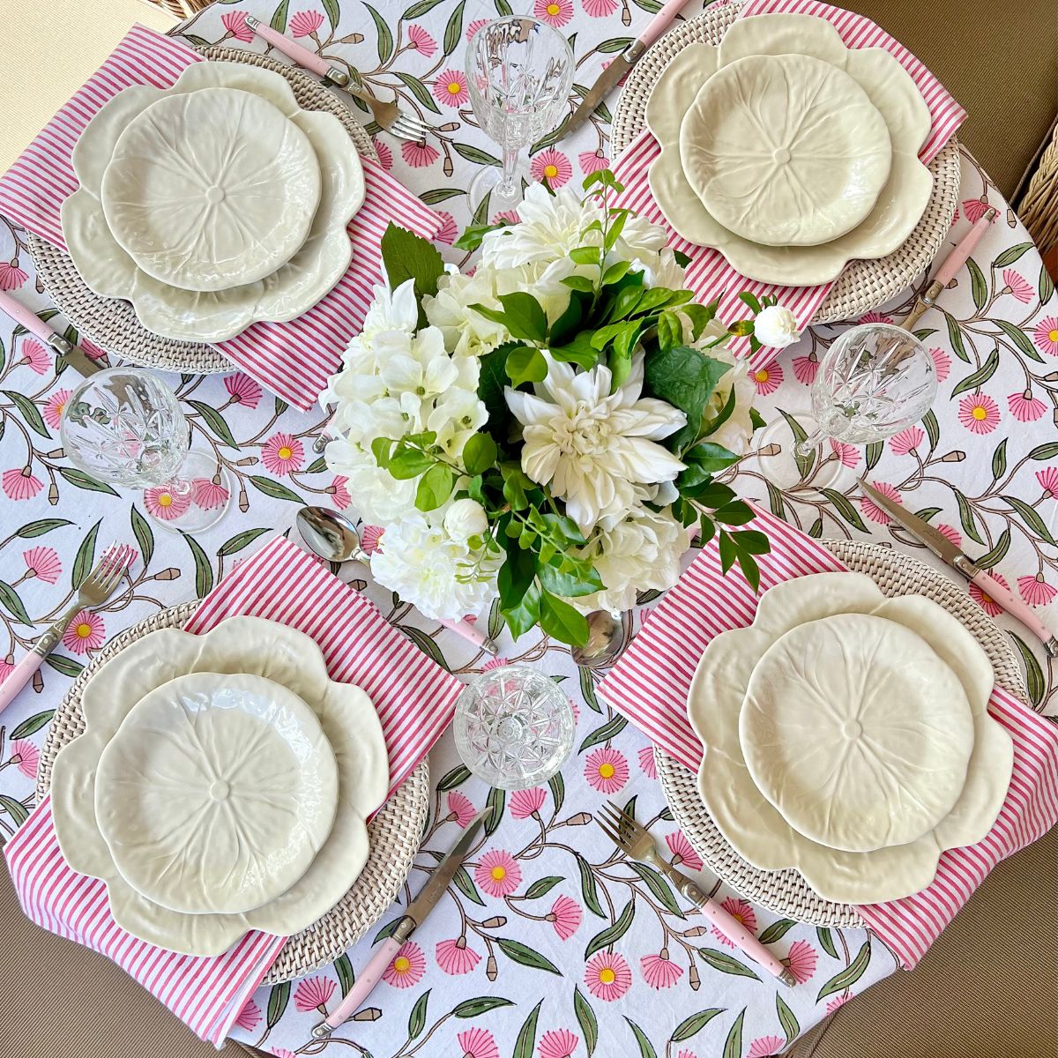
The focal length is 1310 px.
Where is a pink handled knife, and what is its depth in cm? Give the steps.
Position in the image: (403, 929)
Endpoints: (321, 1039), (490, 808)
Size in the image = √((490 - 321)² + (1039 - 808)²) = 286 px
Actual size ≈ 23.7 cm
Distance = focal length × actual size / size in the image = 1310 × 23.7 / 286 = 108.6 cm
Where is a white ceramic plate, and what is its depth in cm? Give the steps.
Position in the image: (223, 658)
Endpoints: (90, 874), (344, 683)
Size in the image = √((344 - 90)² + (874 - 683)²) = 318 px
Actual size ≈ 26.0 cm
Distance = focal length × actual size / size in the image = 1310 × 26.0 / 318 = 107.1 cm
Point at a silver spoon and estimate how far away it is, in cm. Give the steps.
Position in the image: (348, 549)
Endpoints: (297, 513), (496, 652)
Size in the image = √((496 - 297)² + (652 - 513)²) = 243 px
Actual size ≈ 21.3 cm
Distance = focal length × actual size / size in the image = 1310 × 21.3 / 243 = 114.8 cm
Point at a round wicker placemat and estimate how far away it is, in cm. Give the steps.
Position in the image: (380, 830)
Endpoints: (81, 675), (390, 904)
Size in the image = √((390 - 81)² + (904 - 675)²) = 385 px
Actual size ≈ 31.4 cm
Distance = focal length × actual size / size in the image = 1310 × 31.4 / 385 = 106.8 cm
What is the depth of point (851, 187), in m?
1.180
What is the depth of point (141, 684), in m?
1.080
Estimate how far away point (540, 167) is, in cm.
123.4
